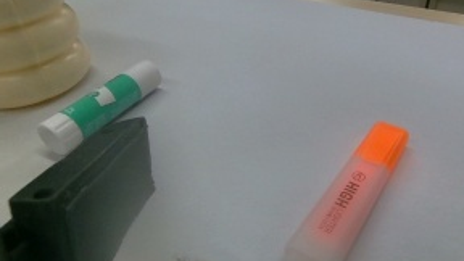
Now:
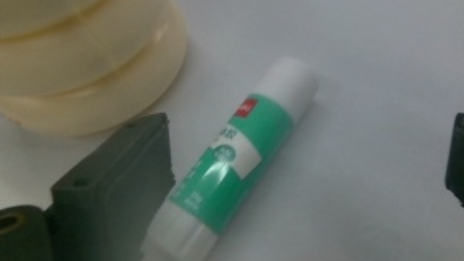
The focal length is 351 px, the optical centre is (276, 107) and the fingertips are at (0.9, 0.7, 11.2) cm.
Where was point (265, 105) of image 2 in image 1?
[124, 78]
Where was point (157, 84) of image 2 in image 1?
[66, 80]
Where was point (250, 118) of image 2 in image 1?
[113, 82]
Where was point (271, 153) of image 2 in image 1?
[122, 101]
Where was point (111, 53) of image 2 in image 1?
[38, 50]
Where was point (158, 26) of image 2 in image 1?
[70, 46]
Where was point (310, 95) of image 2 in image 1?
[156, 83]
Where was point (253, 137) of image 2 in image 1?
[113, 90]
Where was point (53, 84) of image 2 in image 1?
out of view
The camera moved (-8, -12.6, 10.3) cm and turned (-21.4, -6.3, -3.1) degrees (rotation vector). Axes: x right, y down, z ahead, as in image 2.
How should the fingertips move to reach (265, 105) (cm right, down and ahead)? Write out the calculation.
In image 1: (124, 78)
Lens distortion: small
Corrected for the turn = (124, 78) rotated by (21.4, 6.3, 3.1) degrees = (160, -69)
Shift in y = -69 - 105 = -174 px
Pixels from centre = -69 - 107 = -176 px
Depth = (focal length * move down - pixels from centre * move ahead) / shift = (351 * (-12.6) - (-176) * 10.3) / (-174) = (-4422.6 - (-1812.8)) / (-174) = -2609.8 / (-174) = 15.0 cm
Right of the camera = (x - centre x) * depth / focal length = (265 - 276) * 15.0 / 351 = -0.5 cm
Down from the camera = (y - centre y) * depth / focal length = (105 - 107) * 15.0 / 351 = -0.1 cm
Offset = (right, down, depth) - fingertips = (-0.5, -0.1, 15.0) - (0.9, 0.7, 11.2) = (-1.4, -0.8, 3.8) cm
Would closing now pinch that exact spot? no
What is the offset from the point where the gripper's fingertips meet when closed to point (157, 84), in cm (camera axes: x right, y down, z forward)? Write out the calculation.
In image 1: (66, 80)
Lens distortion: small
Corrected for the turn = (66, 80) rotated by (21.4, 6.3, 3.1) degrees = (102, -68)
Shift in y = -68 - 84 = -152 px
Pixels from centre = -68 - 107 = -175 px
Depth = (focal length * move down - pixels from centre * move ahead) / shift = (351 * (-12.6) - (-175) * 10.3) / (-152) = (-4422.6 - (-1802.5)) / (-152) = -2620.1 / (-152) = 17.2 cm
Right of the camera = (x - centre x) * depth / focal length = (157 - 276) * 17.2 / 351 = -5.8 cm
Down from the camera = (y - centre y) * depth / focal length = (84 - 107) * 17.2 / 351 = -1.1 cm
Offset = (right, down, depth) - fingertips = (-5.8, -1.1, 17.2) - (0.9, 0.7, 11.2) = (-6.7, -1.8, 6.0) cm
Would closing now pinch that exact spot? no
